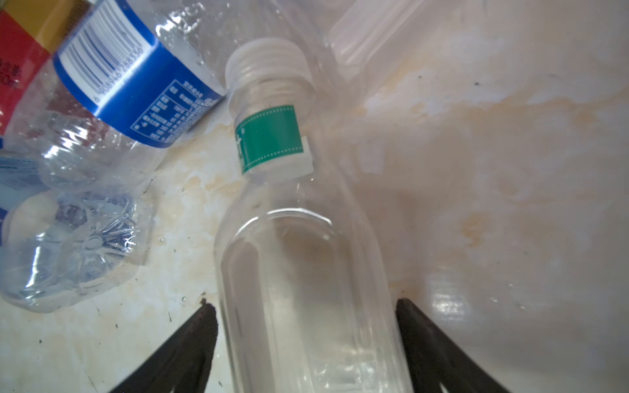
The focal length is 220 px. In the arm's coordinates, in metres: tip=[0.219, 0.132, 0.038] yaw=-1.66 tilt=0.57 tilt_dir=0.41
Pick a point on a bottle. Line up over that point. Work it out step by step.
Bottle: pixel (73, 240)
Spot straight below the gripper: (318, 285)
Error right in the picture ~ -0.115 m
Error up in the picture ~ 0.026 m
Picture right, in the arm's axes = (cos(yaw), sin(yaw)) = (cos(-1.66), sin(-1.66)) = (-0.089, -0.996)
Picture up, in the arm's axes = (-sin(yaw), cos(yaw)) = (0.996, -0.089)
Move = error right * picture right + error up * picture up = -0.115 * (-0.089, -0.996) + 0.026 * (0.996, -0.089) = (0.036, 0.112) m
Goal = tip + move = (0.219, 0.132) + (0.036, 0.112) = (0.255, 0.244) m
Length of the move = sqrt(0.036**2 + 0.112**2) = 0.118 m
Already lined up (within 0.02 m)? 0.118 >= 0.02, so no
